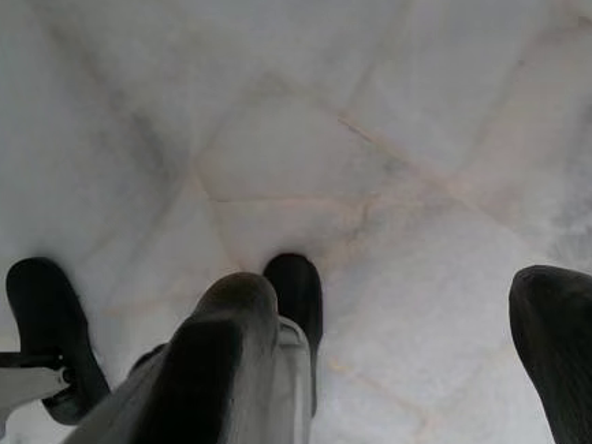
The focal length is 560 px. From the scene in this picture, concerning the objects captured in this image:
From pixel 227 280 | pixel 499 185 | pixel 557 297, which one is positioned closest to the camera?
pixel 557 297

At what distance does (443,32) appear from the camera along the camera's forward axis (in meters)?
0.633

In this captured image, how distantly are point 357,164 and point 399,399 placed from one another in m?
0.279

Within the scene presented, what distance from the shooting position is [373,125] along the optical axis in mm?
638

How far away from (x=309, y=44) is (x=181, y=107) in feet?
0.542

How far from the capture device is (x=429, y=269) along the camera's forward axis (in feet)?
2.066

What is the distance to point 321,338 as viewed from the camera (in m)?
0.641

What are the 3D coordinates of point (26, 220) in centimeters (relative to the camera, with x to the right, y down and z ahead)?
(-31.5, -0.1, 67.7)

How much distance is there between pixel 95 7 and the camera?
67.1cm

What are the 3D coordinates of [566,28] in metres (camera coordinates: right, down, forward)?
(0.311, -0.223, 0.623)

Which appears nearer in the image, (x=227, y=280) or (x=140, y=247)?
(x=227, y=280)

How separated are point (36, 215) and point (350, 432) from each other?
0.450 meters

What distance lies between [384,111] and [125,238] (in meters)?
0.336

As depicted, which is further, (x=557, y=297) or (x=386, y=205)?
(x=386, y=205)

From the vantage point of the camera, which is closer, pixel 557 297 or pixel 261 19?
pixel 557 297

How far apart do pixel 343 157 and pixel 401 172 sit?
0.224 feet

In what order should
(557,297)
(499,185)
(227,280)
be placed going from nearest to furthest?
(557,297), (227,280), (499,185)

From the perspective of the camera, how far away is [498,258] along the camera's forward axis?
623mm

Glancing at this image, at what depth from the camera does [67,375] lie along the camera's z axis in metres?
0.620

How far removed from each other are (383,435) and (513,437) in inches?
6.01

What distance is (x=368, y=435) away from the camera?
0.635m

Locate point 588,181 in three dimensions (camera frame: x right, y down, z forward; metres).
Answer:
(0.338, -0.048, 0.617)

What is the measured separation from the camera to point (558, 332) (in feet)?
0.254
